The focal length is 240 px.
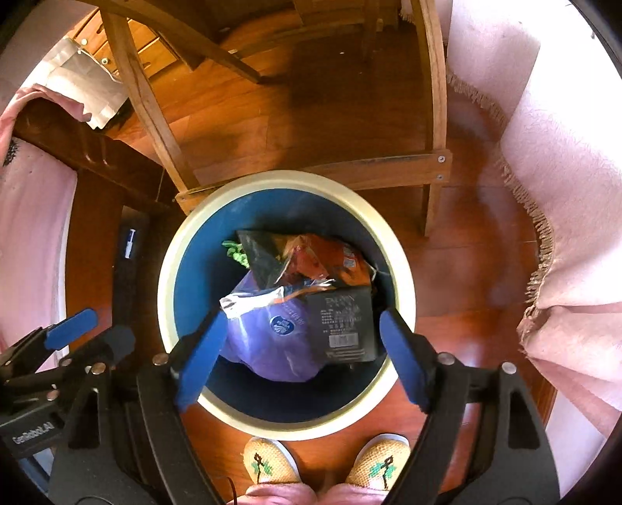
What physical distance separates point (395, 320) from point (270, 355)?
20.9 centimetres

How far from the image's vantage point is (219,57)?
0.509 meters

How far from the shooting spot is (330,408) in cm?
19.9

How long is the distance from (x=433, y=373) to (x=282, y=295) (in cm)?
19.8

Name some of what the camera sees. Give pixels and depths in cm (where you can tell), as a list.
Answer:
- orange foil snack wrapper (331, 260)
- flat black printed packet (342, 322)
- round blue logo (282, 325): 25.9 cm

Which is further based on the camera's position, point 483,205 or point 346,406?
point 483,205

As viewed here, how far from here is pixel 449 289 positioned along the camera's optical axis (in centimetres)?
40.6

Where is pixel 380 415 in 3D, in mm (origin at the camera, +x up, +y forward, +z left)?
(-357, 377, -163)

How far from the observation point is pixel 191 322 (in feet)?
0.850

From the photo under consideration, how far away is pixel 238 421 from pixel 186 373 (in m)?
0.170

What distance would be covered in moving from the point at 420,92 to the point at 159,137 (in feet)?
2.237

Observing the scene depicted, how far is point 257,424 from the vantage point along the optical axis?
0.180 metres

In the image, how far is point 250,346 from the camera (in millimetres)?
258

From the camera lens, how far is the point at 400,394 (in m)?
0.380

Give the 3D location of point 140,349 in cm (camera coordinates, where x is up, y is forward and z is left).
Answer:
(-32.8, 55.8, 49.8)

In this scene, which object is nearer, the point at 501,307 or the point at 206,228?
the point at 206,228

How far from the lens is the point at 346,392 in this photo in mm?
220

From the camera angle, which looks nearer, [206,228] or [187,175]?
[206,228]
